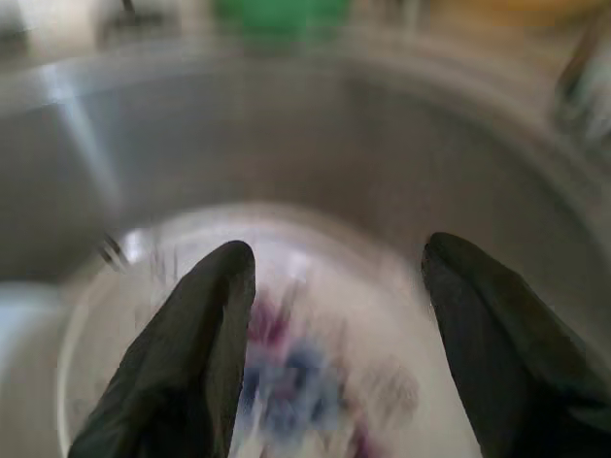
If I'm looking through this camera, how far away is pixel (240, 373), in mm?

83 mm.

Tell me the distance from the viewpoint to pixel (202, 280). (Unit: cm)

7.6 cm.

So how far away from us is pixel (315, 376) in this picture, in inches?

8.5 in.

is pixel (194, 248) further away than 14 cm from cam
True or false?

True.

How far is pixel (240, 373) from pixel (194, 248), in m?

0.221 m.

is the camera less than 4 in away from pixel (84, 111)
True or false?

False.

